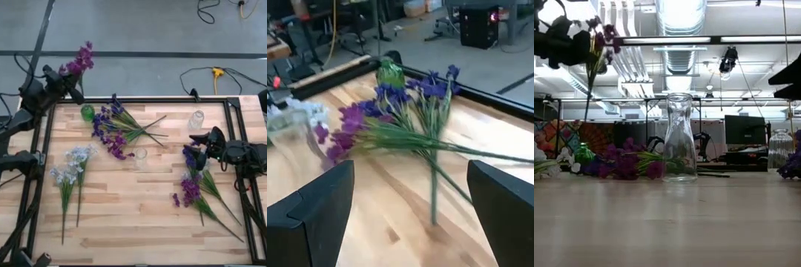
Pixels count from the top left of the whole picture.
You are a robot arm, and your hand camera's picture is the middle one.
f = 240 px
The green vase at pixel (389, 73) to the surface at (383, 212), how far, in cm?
34.5
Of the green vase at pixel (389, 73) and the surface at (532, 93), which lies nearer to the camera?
green vase at pixel (389, 73)
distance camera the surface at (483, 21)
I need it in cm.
293.6
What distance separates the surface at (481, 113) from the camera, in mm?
433
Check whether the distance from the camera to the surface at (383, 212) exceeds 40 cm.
no
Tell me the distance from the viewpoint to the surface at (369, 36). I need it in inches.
147.2
